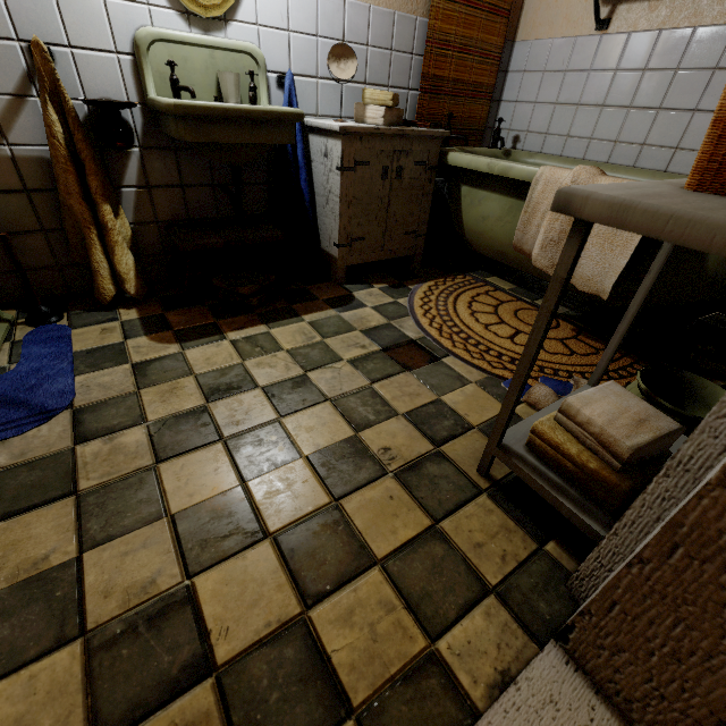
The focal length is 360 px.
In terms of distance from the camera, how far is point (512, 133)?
2.96 m

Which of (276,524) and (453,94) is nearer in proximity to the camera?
(276,524)

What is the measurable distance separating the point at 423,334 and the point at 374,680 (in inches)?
58.5

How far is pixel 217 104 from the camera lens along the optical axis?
152cm

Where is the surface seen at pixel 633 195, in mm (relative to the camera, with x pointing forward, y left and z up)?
(685, -511, 316)

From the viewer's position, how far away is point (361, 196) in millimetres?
2189

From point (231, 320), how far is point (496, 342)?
1419 mm

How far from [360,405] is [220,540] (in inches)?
26.8

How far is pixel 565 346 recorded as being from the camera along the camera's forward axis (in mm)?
1963

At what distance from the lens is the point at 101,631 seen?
80 cm

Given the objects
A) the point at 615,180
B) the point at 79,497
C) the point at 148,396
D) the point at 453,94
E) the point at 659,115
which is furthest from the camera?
the point at 453,94

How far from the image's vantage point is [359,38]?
2170 mm

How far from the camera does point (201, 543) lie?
967 mm

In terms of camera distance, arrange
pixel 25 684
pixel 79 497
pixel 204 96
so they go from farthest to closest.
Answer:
1. pixel 204 96
2. pixel 79 497
3. pixel 25 684

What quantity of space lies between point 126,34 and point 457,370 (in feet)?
7.05

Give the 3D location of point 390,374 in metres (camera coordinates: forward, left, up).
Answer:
(1.64, -0.13, -0.05)

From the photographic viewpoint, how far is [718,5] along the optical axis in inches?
74.5

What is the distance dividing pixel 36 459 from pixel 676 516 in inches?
63.4

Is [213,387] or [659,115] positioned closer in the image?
[213,387]

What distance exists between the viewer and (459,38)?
97.9 inches

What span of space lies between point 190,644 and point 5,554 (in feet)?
1.81

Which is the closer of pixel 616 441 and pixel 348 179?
pixel 616 441

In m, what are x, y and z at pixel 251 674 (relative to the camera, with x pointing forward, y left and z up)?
(0.76, 0.23, -0.65)
